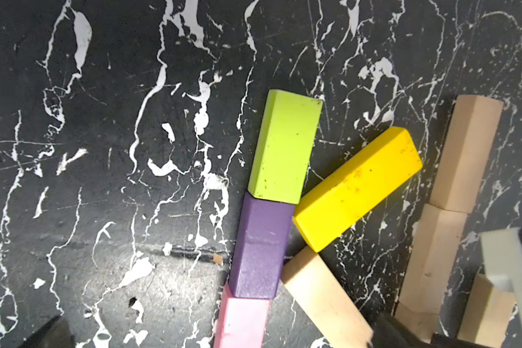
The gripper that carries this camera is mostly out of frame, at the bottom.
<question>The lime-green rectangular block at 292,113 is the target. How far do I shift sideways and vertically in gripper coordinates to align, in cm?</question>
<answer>Right: 3.8 cm, then up: 3.0 cm.</answer>
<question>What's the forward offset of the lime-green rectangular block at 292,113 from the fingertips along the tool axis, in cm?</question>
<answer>About 10.9 cm.</answer>
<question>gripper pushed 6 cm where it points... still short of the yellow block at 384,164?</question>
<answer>Yes.</answer>
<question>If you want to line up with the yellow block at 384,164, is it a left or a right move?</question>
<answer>Right.</answer>
